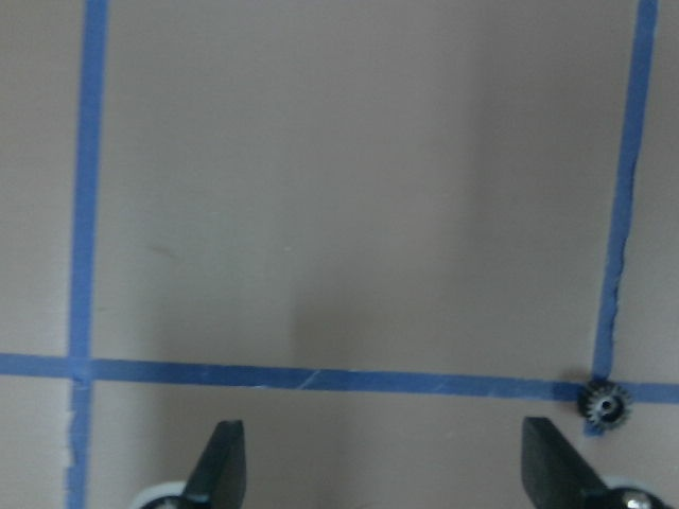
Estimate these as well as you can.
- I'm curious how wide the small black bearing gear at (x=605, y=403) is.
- 0.026 m
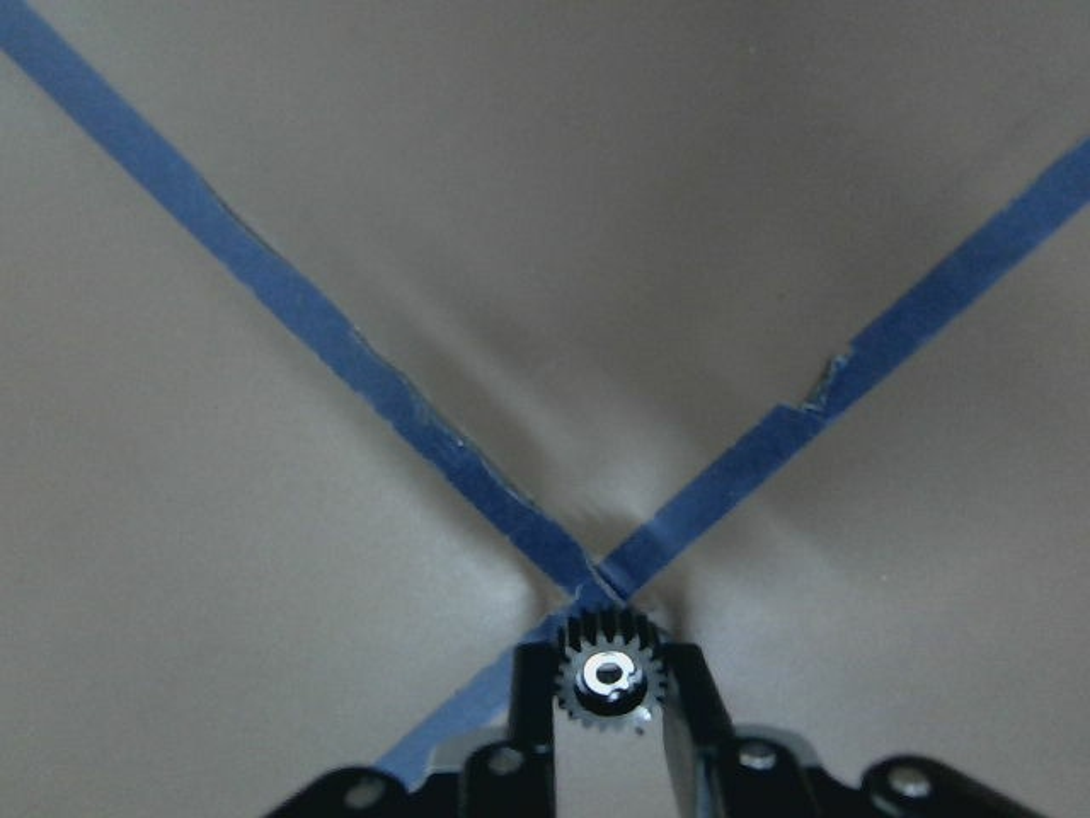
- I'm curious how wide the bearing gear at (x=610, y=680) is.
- 0.019 m
